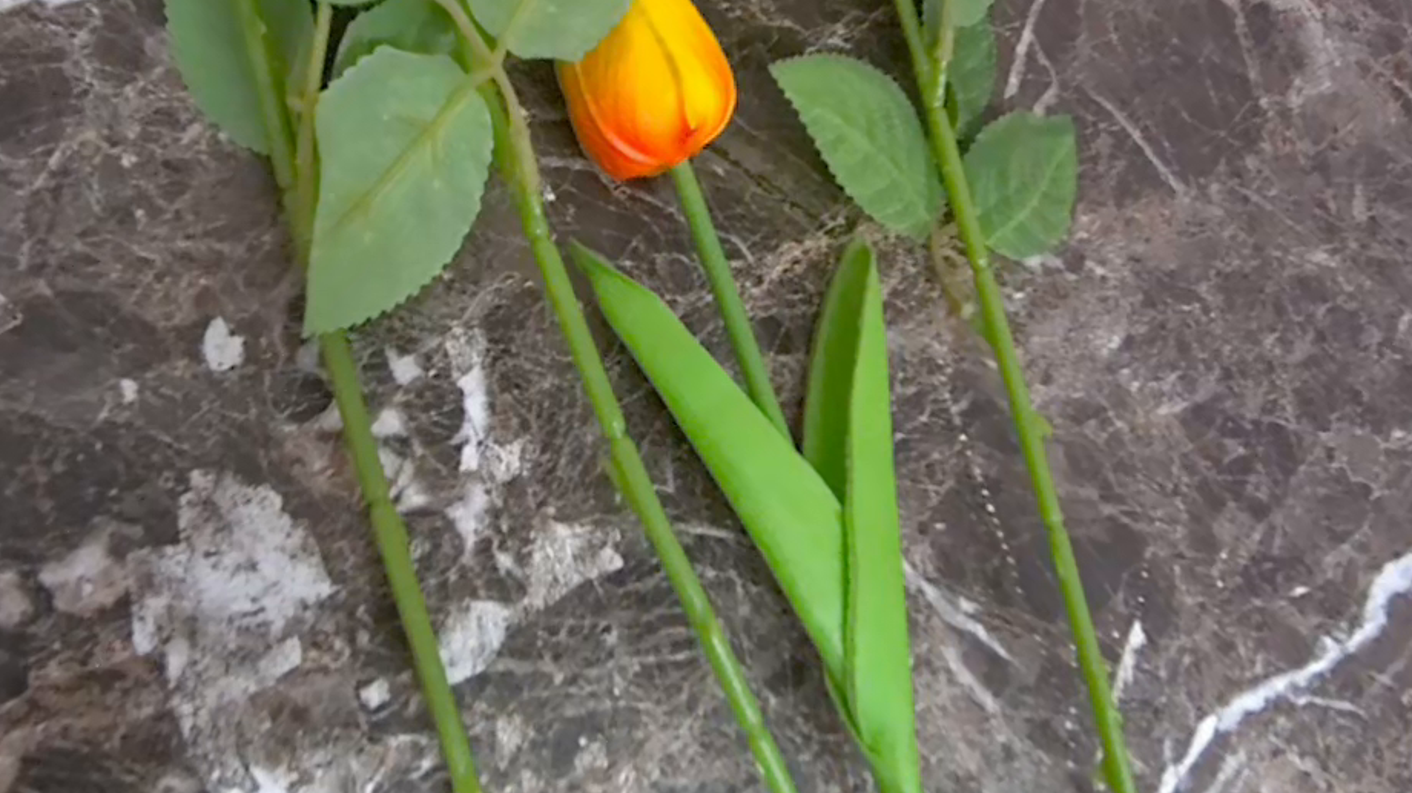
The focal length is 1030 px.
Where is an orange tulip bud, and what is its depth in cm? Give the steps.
Position in the image: (646, 89)
Edges: (572, 120), (708, 28)
Span in the image = sqrt((708 - 572)**2 + (120 - 28)**2) = 164 px
Real span ~ 3.2 cm
Depth = focal length * real span / span in the image = 1030 * 3.2 / 164 = 20.1 cm
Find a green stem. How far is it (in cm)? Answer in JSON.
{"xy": [686, 186], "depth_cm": 21.3}
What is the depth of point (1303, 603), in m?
0.264
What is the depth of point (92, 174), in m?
0.193
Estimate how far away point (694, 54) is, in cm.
20.3
